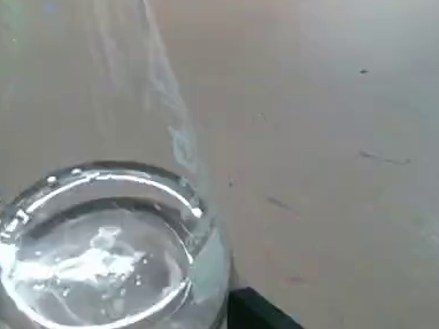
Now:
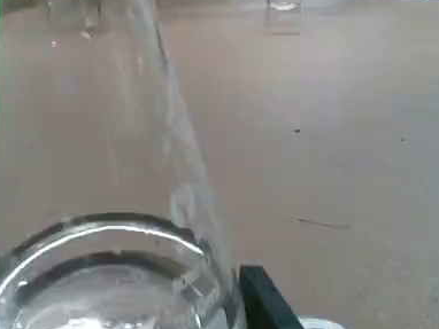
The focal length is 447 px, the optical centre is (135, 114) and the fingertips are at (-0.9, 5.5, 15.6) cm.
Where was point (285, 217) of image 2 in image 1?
[345, 152]
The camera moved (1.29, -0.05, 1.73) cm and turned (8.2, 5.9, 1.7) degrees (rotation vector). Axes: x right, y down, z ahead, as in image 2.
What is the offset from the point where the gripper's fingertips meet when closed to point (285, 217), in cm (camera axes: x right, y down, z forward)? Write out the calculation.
In image 1: (345, 152)
Lens distortion: small, but the shift is too small to rely on once the turn is undone
Depth by eye ≈ 19.2 cm
Right of the camera = (x - centre x) · depth / focal length = (285 - 135) · 19.2 / 447 = 6.4 cm
Down from the camera = (y - centre y) · depth / focal length = (217 - 114) · 19.2 / 447 = 4.4 cm
Offset = (right, down, depth) - fingertips = (6.4, 4.4, 19.2) - (-0.9, 5.5, 15.6) = (7.3, -1.1, 3.6) cm
Between the fingers? no
